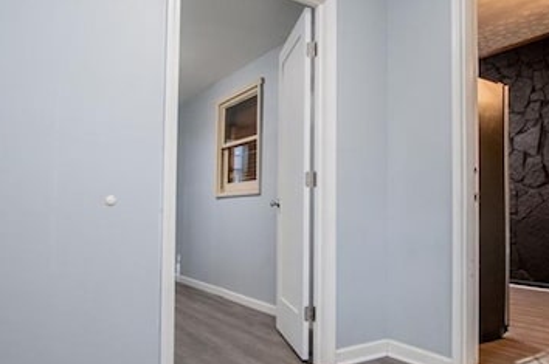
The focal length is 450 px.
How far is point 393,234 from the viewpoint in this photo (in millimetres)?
2661

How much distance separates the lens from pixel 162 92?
6.82 feet

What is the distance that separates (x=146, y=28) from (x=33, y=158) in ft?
2.38

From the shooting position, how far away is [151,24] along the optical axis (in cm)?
208

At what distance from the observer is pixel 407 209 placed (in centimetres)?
257

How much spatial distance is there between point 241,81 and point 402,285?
295 centimetres

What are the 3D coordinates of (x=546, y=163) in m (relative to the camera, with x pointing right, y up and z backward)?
(3.10, 0.21, -4.72)

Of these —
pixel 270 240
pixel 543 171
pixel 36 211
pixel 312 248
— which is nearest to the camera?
pixel 36 211

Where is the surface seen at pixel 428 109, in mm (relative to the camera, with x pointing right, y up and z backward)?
(889, 415, -2475)

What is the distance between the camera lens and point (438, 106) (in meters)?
2.42

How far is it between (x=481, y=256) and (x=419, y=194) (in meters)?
0.78

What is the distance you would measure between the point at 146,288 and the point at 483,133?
2.32 m

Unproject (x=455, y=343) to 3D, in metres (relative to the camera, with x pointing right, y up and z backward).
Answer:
(0.95, -0.85, -2.19)

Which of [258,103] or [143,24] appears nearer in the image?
[143,24]

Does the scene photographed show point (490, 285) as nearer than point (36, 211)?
No

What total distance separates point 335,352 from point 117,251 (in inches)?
50.1

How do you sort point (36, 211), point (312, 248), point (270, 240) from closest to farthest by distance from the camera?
point (36, 211), point (312, 248), point (270, 240)

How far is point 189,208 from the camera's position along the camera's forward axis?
5.76 metres

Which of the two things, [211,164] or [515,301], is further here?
[211,164]

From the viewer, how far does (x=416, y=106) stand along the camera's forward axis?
8.40 feet

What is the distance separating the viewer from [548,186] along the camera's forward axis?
468cm

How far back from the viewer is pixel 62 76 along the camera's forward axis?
1896mm

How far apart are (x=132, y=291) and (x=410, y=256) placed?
4.94 ft
